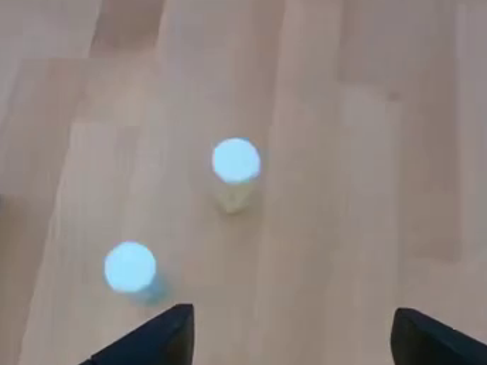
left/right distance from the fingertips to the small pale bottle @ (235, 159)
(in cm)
2.0 to the left

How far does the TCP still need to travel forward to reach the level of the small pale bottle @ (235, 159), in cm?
16.5

